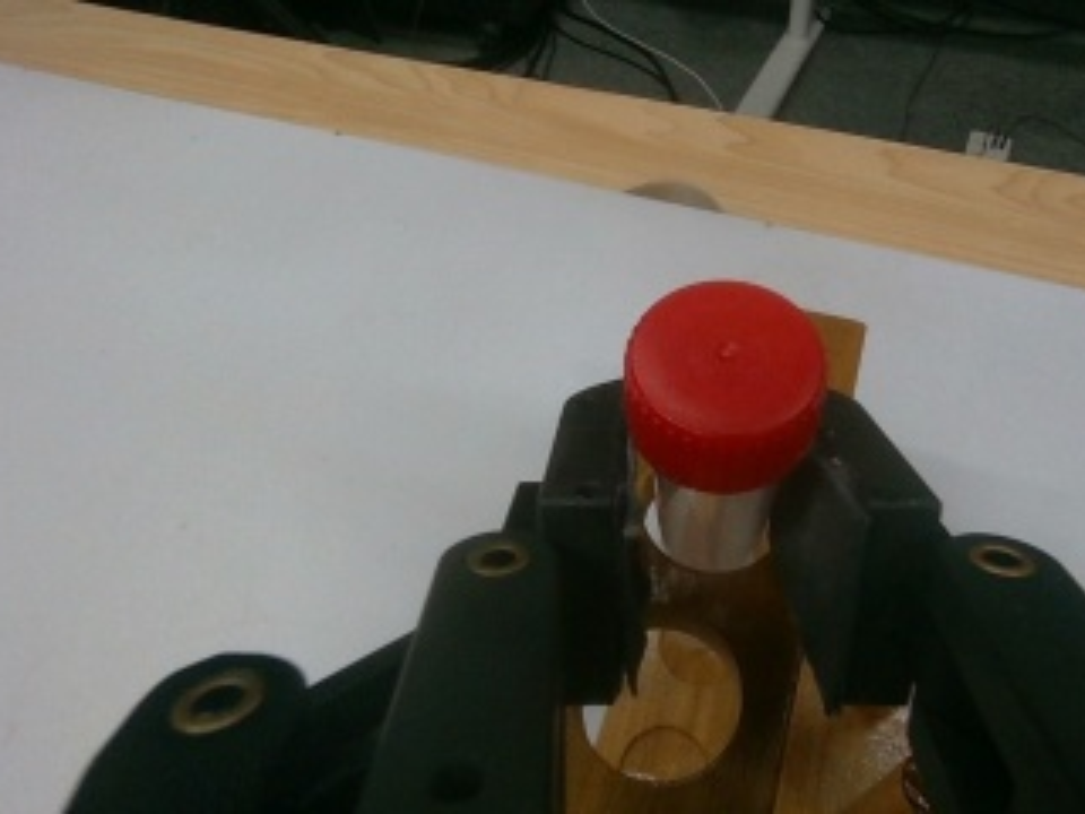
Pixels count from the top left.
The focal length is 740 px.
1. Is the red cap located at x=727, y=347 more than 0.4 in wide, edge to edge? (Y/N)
Y.
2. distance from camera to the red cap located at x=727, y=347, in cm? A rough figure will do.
8
